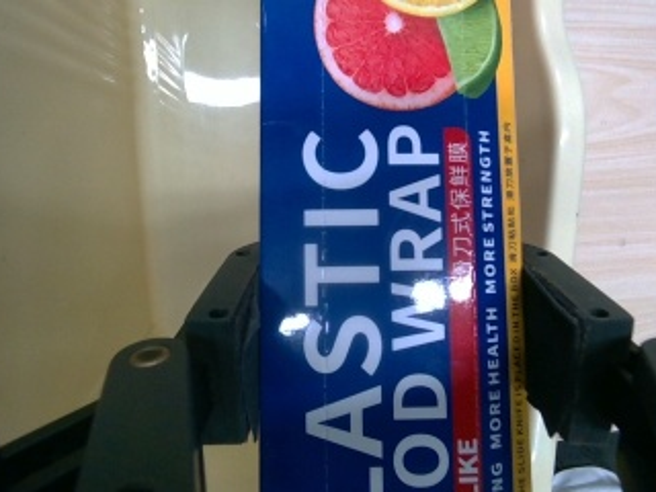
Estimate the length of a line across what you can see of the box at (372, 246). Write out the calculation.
True size ≈ 5.0 cm
Edge pixels: (261, 246), (521, 246)
Size in pixels = 521 - 261 = 260 px
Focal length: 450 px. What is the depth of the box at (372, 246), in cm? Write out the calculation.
Distance from the camera = focal length × true size / size in pixels = 450 × 5.0 / 260 = 8.7 cm
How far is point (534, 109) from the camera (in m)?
0.125
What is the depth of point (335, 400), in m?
0.082
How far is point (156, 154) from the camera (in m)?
0.243
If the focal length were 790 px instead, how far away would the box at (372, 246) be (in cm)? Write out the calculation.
Distance from the camera = focal length × true size / size in pixels = 790 × 5.0 / 260 = 15.2 cm
